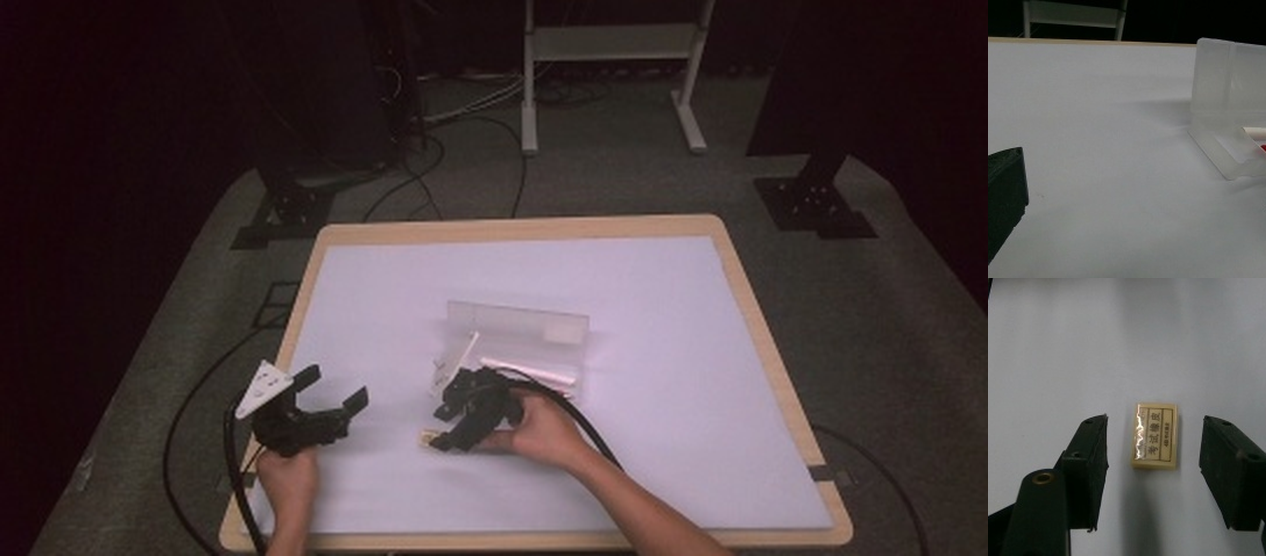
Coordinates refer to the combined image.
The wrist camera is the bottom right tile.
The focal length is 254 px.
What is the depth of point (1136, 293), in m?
0.181
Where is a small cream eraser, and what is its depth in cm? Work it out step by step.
Location: (1154, 442)
Edges: (1154, 467), (1157, 403)
Apparent size = sqrt((1157 - 1154)**2 + (467 - 403)**2) = 64 px
Physical size ~ 3.3 cm
Depth = focal length * physical size / apparent size = 254 * 3.3 / 64 = 13.1 cm
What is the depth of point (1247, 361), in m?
0.151
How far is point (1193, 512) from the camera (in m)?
0.124
